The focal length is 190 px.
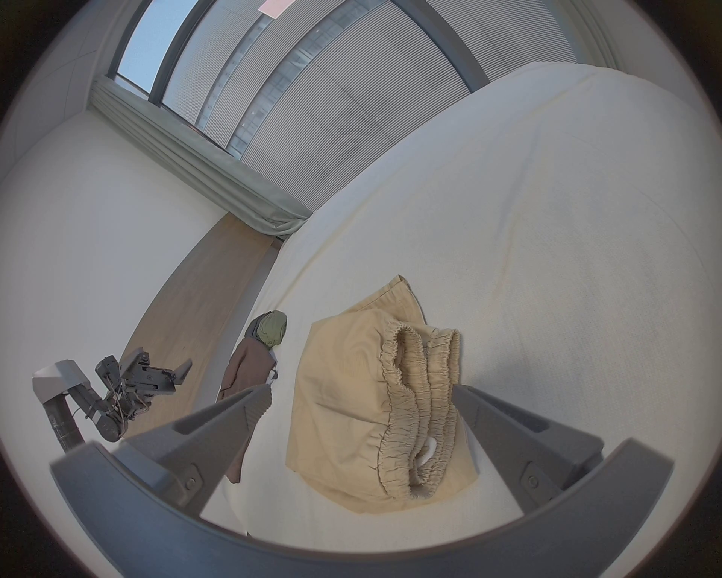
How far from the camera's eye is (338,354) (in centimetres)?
25.1

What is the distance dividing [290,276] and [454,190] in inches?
24.44

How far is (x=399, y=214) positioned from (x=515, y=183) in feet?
0.775

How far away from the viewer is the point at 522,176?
8.24 inches

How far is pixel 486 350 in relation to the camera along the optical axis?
156mm

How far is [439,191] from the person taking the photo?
0.342m

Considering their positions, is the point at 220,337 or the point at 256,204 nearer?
the point at 220,337

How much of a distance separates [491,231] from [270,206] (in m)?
1.297

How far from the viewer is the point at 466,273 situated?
212 mm

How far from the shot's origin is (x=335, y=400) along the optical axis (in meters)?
0.205

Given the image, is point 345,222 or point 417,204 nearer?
point 417,204

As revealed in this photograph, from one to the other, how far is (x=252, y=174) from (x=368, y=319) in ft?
4.183

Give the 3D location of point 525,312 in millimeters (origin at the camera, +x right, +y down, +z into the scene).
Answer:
(151, 21, 143)

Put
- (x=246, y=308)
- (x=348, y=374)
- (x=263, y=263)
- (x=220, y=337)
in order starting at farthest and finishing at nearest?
(x=263, y=263)
(x=246, y=308)
(x=220, y=337)
(x=348, y=374)

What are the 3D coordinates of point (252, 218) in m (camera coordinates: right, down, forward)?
(-0.712, -0.474, 1.154)

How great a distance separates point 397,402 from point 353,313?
5.45 inches

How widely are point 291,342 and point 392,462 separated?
0.386 m

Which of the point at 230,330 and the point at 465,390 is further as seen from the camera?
the point at 230,330

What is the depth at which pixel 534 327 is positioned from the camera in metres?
0.132

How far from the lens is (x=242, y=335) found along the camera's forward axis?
82.5cm

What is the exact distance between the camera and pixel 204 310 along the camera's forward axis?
845 mm

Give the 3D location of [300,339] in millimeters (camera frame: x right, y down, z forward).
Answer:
(-134, 114, 422)

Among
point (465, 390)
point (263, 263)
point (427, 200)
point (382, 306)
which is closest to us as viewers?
point (465, 390)
